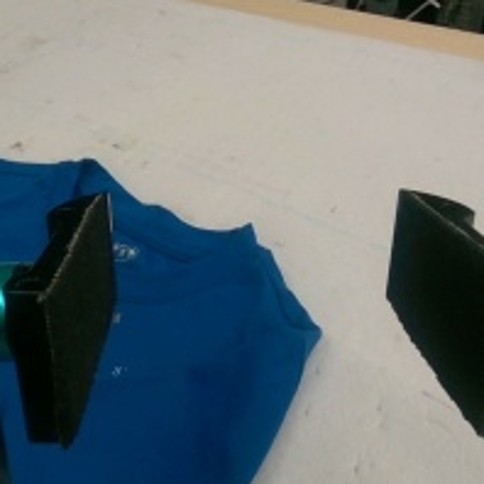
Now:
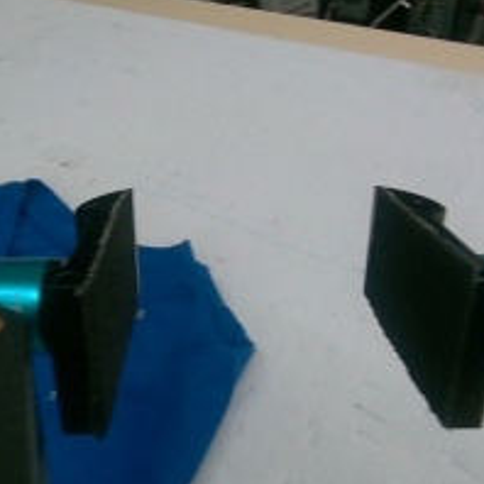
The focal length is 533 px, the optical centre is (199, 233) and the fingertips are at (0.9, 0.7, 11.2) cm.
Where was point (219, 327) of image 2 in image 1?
[284, 311]
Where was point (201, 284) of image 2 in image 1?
[265, 267]
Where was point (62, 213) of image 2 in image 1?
[117, 193]
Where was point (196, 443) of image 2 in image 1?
[267, 423]
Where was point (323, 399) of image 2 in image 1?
[391, 385]
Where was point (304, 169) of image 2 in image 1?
[360, 159]
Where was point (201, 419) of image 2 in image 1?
[271, 400]
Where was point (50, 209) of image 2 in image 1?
[105, 188]
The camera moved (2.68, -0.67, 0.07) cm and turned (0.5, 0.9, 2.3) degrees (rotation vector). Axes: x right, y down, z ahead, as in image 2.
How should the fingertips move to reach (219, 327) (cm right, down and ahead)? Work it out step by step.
Match in image 1: (284, 311)
Lens distortion: small
Without the rotation = (284, 311) rotated by (-0.5, -0.9, -2.3) degrees = (279, 312)
Parallax in x = 279 - 219 = 60 px
Pixels from centre = 279 - 199 = 80 px
Depth = (focal length · move right - pixels from centre · move ahead) / parallax = (533 · 2.68 - 80 · 0.07) / 60 = (1428.44 - 5.6) / 60 = 1422.84 / 60 = 23.7 cm
Right of the camera = (x - centre x) · depth / focal length = (219 - 199) · 23.7 / 533 = 0.9 cm
Down from the camera = (y - centre y) · depth / focal length = (327 - 233) · 23.7 / 533 = 4.2 cm
Offset = (right, down, depth) - fingertips = (0.9, 4.2, 23.7) - (0.9, 0.7, 11.2) = (0.0, 3.5, 12.5) cm
Between the fingers? no
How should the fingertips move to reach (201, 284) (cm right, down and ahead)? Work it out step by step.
Match in image 1: (265, 267)
Lens distortion: small
Without the rotation = (265, 267) rotated by (-0.5, -0.9, -2.3) degrees = (258, 269)
Parallax in x = 258 - 201 = 57 px
Pixels from centre = 258 - 199 = 59 px
Depth = (focal length · move right - pixels from centre · move ahead) / parallax = (533 · 2.68 - 59 · 0.07) / 57 = (1428.44 - 4.13) / 57 = 1424.31 / 57 = 25.0 cm
Right of the camera = (x - centre x) · depth / focal length = (201 - 199) · 25.0 / 533 = 0.1 cm
Down from the camera = (y - centre y) · depth / focal length = (284 - 233) · 25.0 / 533 = 2.4 cm
Offset = (right, down, depth) - fingertips = (0.1, 2.4, 25.0) - (0.9, 0.7, 11.2) = (-0.8, 1.7, 13.8) cm
Between the fingers? no
